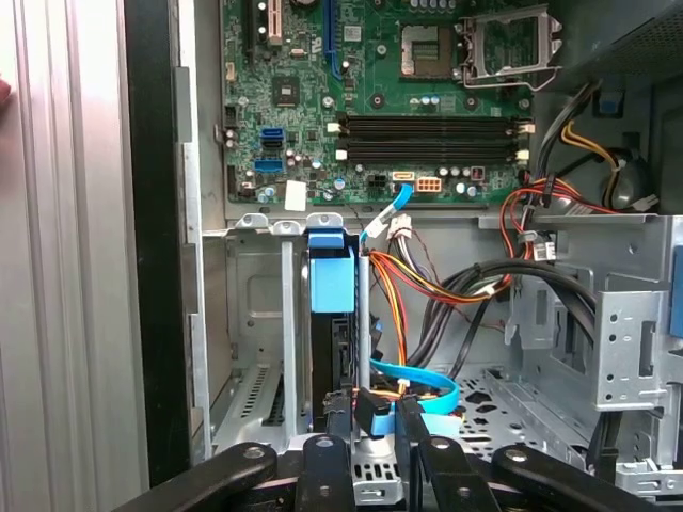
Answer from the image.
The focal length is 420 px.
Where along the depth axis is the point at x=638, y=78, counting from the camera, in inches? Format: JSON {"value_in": 12.6}
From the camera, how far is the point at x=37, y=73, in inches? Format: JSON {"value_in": 13.3}
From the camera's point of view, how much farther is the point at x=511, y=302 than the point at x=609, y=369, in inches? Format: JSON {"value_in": 4.0}
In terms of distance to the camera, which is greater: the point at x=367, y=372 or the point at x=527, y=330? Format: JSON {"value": "point at x=527, y=330"}
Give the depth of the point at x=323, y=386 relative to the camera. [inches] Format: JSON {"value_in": 8.4}
